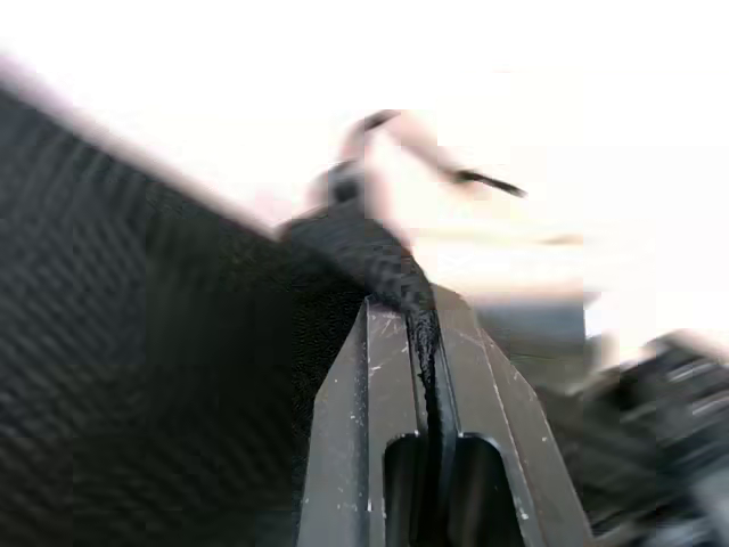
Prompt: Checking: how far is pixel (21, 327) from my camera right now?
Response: 6.9 cm.

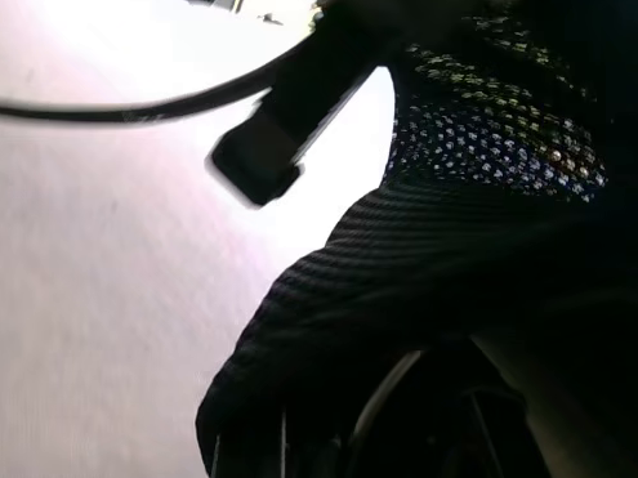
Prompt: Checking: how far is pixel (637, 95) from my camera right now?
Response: 6.9 cm.

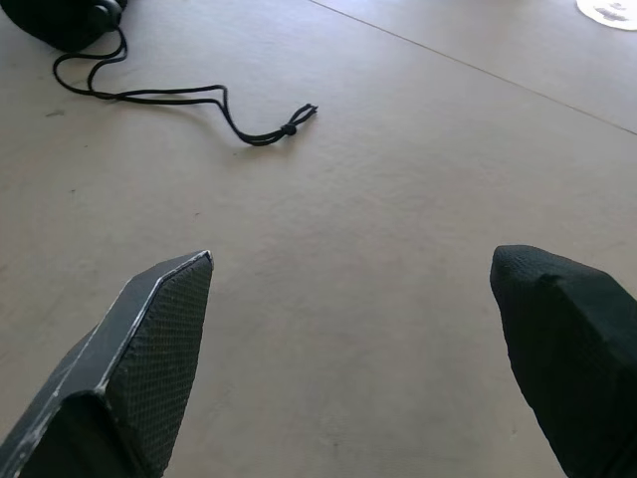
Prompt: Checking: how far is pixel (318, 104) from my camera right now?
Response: 20.4 cm.

